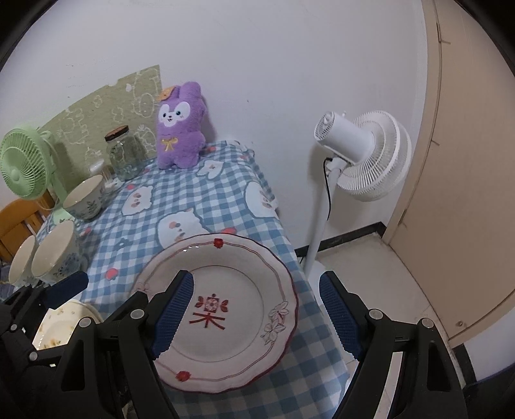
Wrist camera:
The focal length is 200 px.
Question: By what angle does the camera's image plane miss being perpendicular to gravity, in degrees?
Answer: 50 degrees.

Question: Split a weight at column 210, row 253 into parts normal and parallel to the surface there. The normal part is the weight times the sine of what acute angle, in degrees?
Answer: 46 degrees.

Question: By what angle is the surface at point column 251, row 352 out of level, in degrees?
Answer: 48 degrees.

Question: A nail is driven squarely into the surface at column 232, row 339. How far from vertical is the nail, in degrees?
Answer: 1 degree.

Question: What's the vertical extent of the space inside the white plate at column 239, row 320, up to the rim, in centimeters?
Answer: 2.7 cm.

